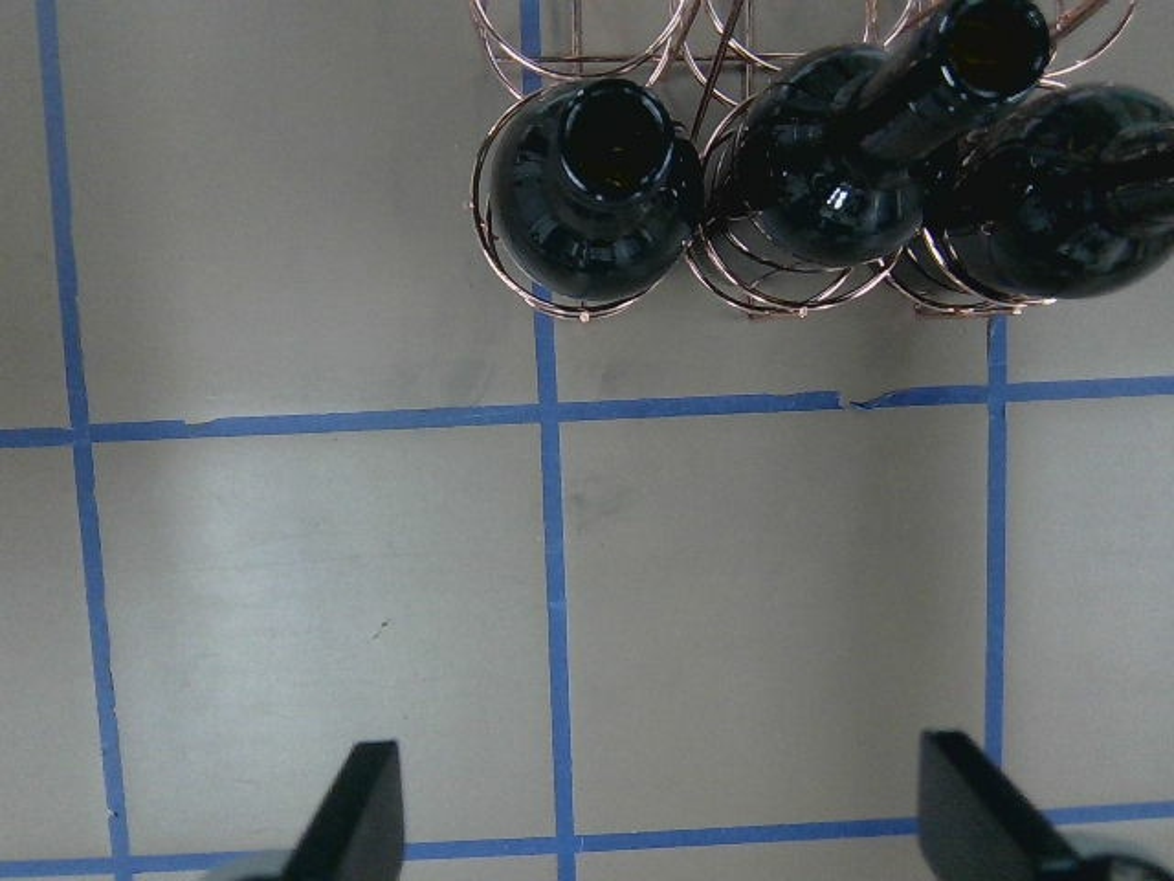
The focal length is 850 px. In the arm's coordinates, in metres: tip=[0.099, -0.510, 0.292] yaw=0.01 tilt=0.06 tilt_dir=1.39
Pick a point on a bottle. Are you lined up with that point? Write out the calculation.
Bottle: at (833, 145)
Spot straight below the gripper: (610, 529)
Gap right in the image: about 0.065 m
Gap up in the image: about 0.144 m
Image right, in the arm's axes = (cos(yaw), sin(yaw)) = (cos(0.01), sin(0.01)) = (1.000, 0.010)
Image up, in the arm's axes = (-sin(yaw), cos(yaw)) = (-0.010, 1.000)
Move = gap right * image right + gap up * image up = 0.065 * (1.000, 0.010) + 0.144 * (-0.010, 1.000) = (0.064, 0.145) m
New position = tip + move = (0.099, -0.510) + (0.064, 0.145) = (0.163, -0.365) m
Distance to move = sqrt(0.064^2 + 0.145^2) = 0.158 m
Lined up (within 0.02 m)? 0.158 >= 0.02, so no
